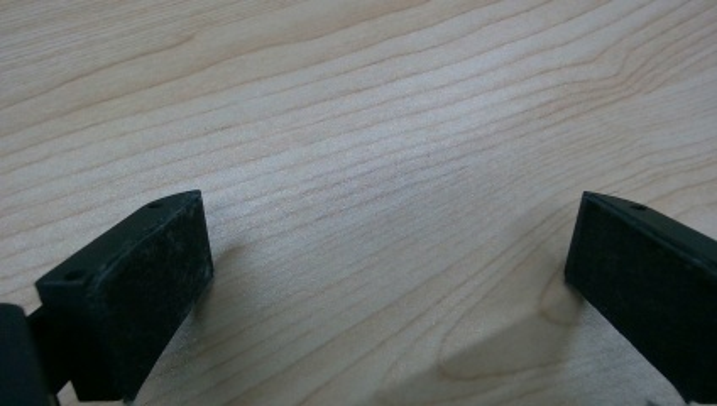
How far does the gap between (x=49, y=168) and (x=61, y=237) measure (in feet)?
0.079

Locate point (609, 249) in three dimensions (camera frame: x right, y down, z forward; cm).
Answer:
(5.0, 0.9, 7.3)

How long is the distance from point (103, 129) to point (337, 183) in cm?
7.6

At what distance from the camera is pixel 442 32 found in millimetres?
131

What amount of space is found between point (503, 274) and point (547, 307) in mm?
13

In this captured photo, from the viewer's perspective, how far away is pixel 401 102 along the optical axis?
118 millimetres

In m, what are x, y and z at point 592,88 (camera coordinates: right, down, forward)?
(0.078, -0.038, 0.121)

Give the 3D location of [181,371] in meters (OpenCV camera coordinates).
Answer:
(-0.042, 0.040, 0.086)

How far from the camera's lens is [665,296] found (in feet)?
0.202

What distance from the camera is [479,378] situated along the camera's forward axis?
3.37 inches

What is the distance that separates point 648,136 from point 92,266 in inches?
5.74

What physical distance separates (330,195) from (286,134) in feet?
0.082

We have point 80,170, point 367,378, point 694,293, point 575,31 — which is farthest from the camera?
point 575,31

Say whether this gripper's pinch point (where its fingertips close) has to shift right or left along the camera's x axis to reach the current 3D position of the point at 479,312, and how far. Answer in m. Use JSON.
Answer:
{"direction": "right", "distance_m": 0.020}

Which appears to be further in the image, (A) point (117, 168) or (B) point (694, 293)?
(A) point (117, 168)

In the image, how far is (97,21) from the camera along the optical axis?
133 millimetres

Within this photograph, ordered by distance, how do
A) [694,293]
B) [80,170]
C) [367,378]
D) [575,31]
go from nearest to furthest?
[694,293], [367,378], [80,170], [575,31]

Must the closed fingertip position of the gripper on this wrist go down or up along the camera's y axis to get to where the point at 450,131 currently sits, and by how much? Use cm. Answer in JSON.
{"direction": "up", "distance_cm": 2.4}

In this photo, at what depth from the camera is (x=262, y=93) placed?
0.120 meters

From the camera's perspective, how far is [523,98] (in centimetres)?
11.9

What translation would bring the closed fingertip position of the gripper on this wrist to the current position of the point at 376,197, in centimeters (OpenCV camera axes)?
(-0.5, -0.4, -0.7)

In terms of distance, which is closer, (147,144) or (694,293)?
(694,293)

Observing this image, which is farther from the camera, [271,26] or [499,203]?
[271,26]

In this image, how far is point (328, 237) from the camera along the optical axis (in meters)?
0.100

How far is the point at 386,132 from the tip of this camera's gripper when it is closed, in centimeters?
2.4

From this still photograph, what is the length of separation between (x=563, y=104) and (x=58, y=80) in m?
0.167

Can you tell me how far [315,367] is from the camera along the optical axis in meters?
0.086
